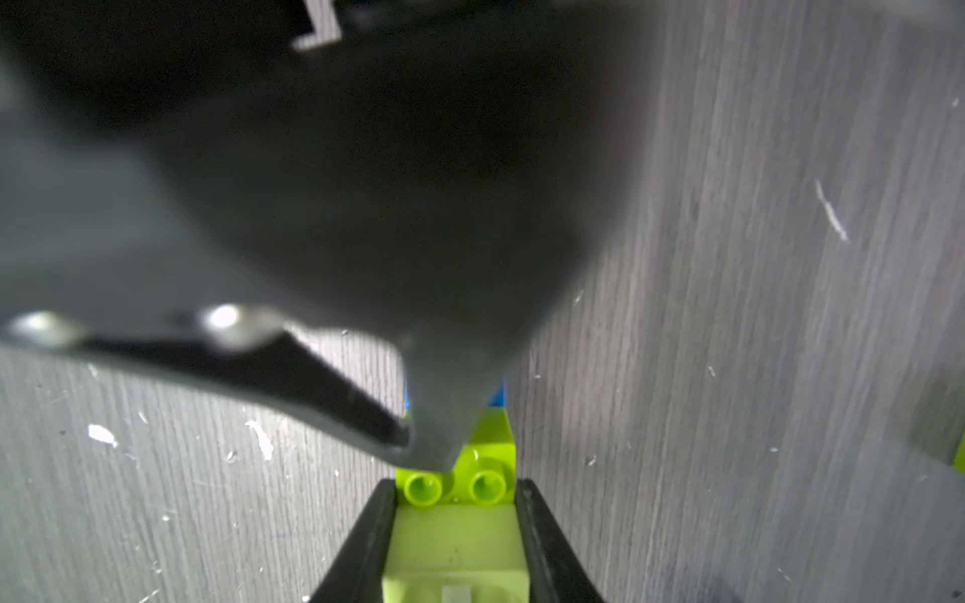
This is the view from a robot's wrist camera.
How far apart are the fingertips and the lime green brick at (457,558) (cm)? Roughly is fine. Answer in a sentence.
The distance separating the lime green brick at (457,558) from the fingertips is 2 centimetres.
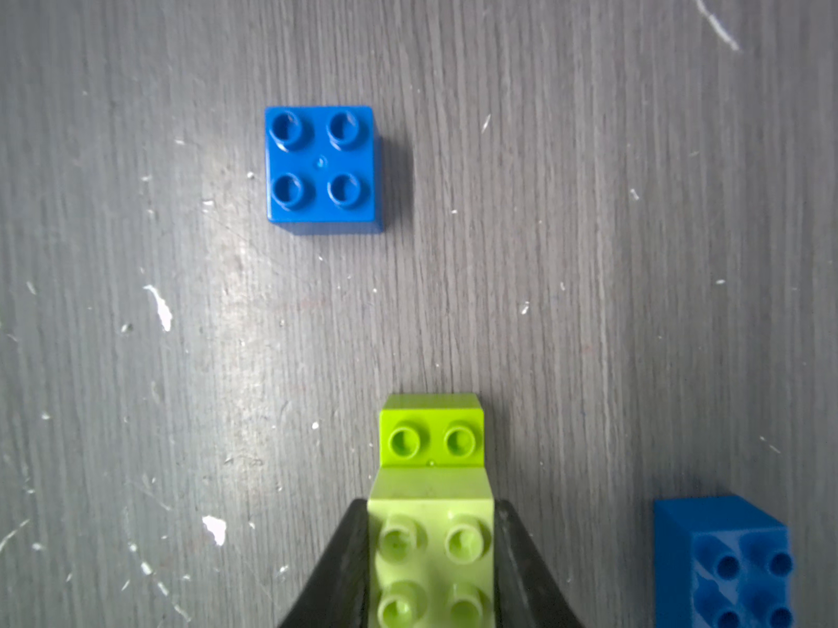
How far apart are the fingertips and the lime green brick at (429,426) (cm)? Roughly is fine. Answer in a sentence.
The distance separating the lime green brick at (429,426) from the fingertips is 2 centimetres.
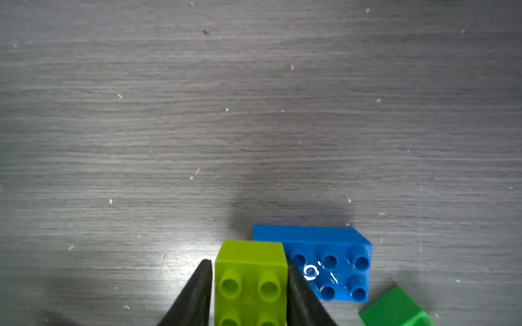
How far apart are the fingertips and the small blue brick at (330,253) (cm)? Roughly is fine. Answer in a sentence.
The distance separating the small blue brick at (330,253) from the fingertips is 4 centimetres.
